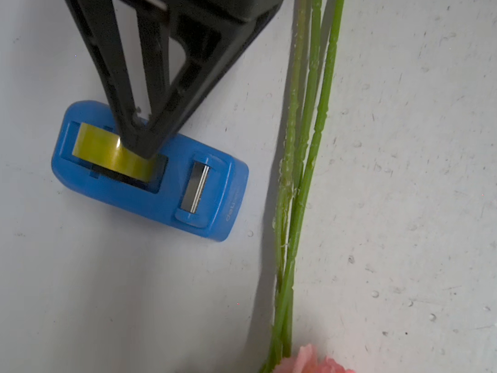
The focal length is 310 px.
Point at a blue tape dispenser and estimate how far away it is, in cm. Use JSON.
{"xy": [183, 189], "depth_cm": 18.5}
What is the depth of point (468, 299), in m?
0.157
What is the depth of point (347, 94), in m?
0.184
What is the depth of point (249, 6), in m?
0.087
